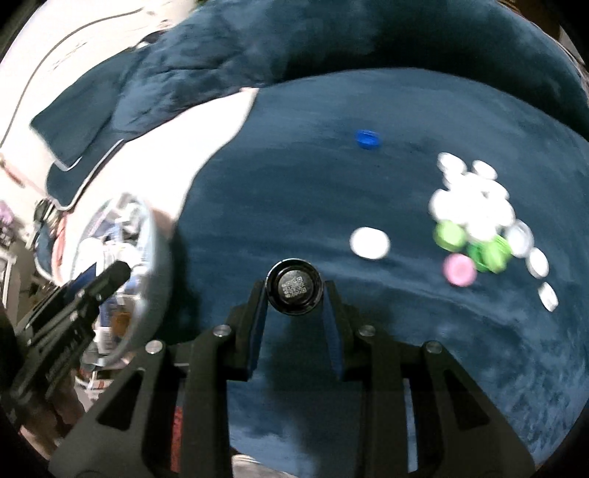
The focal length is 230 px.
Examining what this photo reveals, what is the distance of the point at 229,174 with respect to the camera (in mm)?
315

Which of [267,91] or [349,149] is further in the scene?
[267,91]

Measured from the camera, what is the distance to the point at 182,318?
23.8 centimetres

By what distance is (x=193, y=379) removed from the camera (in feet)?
0.176

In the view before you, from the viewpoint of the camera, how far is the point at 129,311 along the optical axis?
18.9cm

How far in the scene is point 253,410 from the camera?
17.3cm

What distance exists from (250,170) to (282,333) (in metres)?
0.219

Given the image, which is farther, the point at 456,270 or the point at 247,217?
the point at 247,217

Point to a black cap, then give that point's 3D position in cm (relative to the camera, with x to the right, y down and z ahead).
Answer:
(295, 291), at (0.2, 2.9, 11.4)

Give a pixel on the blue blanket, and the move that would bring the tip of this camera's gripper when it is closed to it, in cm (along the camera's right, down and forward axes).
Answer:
(295, 191), offset (0.4, -8.8, 13.8)

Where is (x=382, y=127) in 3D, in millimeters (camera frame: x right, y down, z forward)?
(134, -158, 287)

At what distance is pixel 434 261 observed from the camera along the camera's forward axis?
0.183 meters

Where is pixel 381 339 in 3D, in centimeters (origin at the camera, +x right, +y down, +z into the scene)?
(3.3, 3.8, 7.2)

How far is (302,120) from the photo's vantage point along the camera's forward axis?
1.108 feet

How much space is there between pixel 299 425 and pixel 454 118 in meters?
0.461

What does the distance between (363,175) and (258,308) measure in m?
0.213

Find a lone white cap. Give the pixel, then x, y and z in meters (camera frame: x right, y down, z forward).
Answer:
[370, 243], at (0.072, 0.008, 0.198)

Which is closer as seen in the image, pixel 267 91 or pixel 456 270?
pixel 456 270

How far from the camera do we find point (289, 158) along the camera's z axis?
30.0 cm

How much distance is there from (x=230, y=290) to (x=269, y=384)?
0.357 feet
